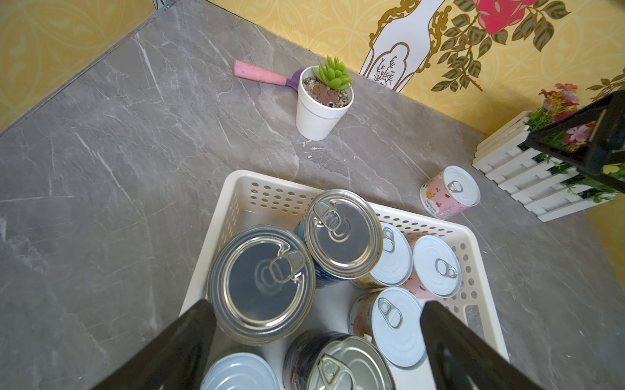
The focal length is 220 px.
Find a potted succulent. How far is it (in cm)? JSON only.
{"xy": [324, 91], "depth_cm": 34.9}
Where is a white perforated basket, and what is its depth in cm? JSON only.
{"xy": [259, 198], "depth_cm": 27.9}
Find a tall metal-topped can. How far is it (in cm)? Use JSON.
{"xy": [339, 229], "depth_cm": 22.0}
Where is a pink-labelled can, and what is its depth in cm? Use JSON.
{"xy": [450, 192], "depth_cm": 36.7}
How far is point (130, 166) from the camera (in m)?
0.293
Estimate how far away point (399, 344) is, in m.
0.235
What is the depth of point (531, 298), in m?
0.397
